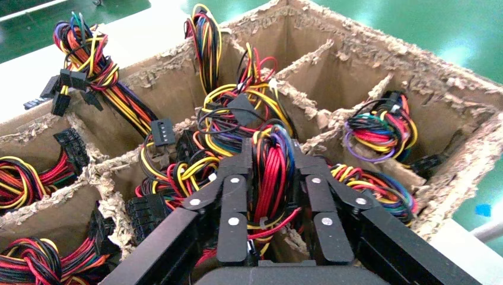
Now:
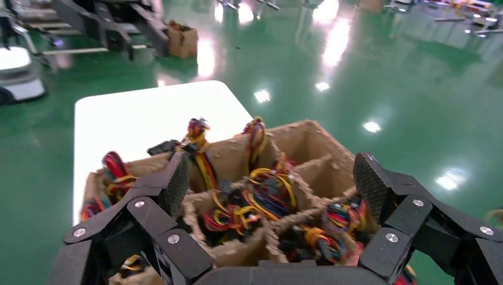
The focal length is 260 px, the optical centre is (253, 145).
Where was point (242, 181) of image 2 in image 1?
[194, 117]
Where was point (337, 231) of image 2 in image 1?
[375, 161]
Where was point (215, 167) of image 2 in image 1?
[151, 105]
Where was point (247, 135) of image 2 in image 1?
[189, 39]
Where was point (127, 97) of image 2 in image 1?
[49, 49]
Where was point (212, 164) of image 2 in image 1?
[142, 102]
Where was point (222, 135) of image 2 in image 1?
hidden
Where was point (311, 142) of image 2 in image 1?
[297, 31]
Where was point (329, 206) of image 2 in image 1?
[353, 120]
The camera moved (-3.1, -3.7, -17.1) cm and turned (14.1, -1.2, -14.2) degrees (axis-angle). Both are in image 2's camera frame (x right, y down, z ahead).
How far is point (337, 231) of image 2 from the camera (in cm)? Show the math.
Same point in image 1: (375, 161)
Lens distortion: small
Corrected for the turn = (375, 161) rotated by (-14.1, 1.2, 14.2) degrees = (373, 261)
Disparity in x = 373 - 337 = 36 px
Pixels from centre = 373 - 253 = 120 px
Depth = (focal length * move right - pixels from centre * move ahead) / disparity = (260 * (-3.1) - 120 * (-17.1)) / 36 = (-806 - (-2052)) / 36 = 1246 / 36 = 34.6 cm
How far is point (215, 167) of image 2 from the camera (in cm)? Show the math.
Same point in image 1: (151, 105)
Lens distortion: small
Corrected for the turn = (151, 105) rotated by (-14.1, 1.2, 14.2) degrees = (164, 146)
Disparity in x = 164 - 215 = -51 px
Pixels from centre = 164 - 253 = -89 px
Depth = (focal length * move right - pixels from centre * move ahead) / disparity = (260 * (-3.1) - (-89) * (-17.1)) / (-51) = (-806 - 1521.9) / (-51) = -2327.9 / (-51) = 45.6 cm
